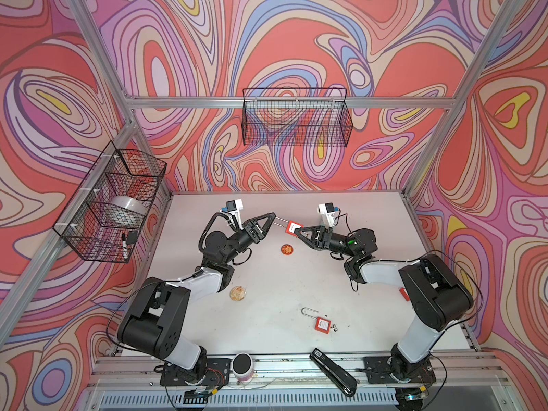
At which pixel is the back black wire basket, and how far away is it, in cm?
(311, 117), 100.4 cm
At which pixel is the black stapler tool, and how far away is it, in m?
(346, 383), 0.676 m
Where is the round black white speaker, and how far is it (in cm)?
(242, 363), 71.4 cm
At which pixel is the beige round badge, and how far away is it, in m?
(237, 293), 0.898 m
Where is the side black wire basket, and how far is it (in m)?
(101, 222), 0.755 m
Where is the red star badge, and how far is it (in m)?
(287, 249), 1.023 m
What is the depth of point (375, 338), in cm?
82.7
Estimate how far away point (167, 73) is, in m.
0.862
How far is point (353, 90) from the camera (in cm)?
92.7
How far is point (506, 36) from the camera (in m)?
0.754
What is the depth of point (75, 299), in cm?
69.4
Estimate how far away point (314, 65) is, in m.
0.868
